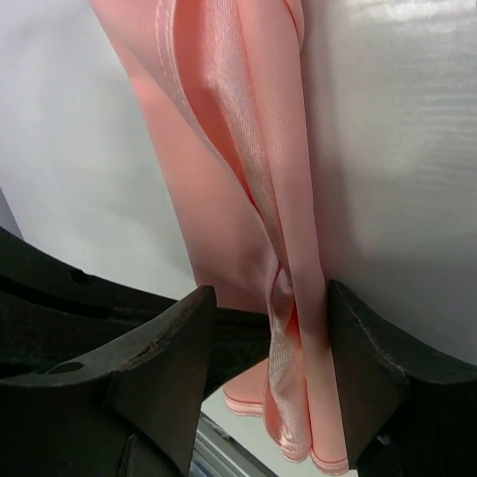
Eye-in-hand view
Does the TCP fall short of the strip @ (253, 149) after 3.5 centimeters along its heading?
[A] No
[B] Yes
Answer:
[A] No
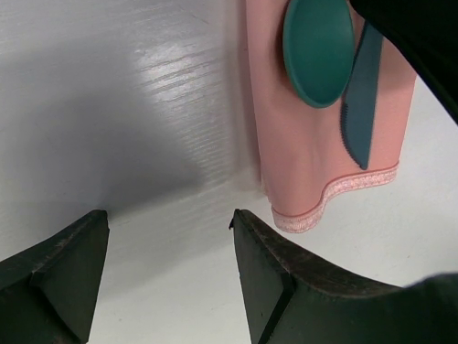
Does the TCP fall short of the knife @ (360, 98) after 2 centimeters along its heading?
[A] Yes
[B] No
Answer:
[A] Yes
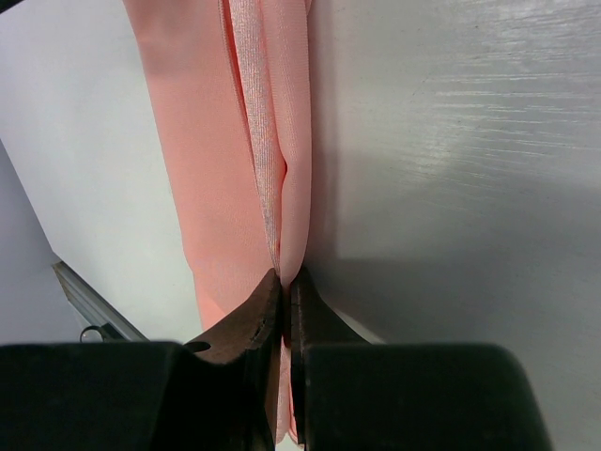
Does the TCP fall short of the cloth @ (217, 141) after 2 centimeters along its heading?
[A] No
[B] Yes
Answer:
[B] Yes
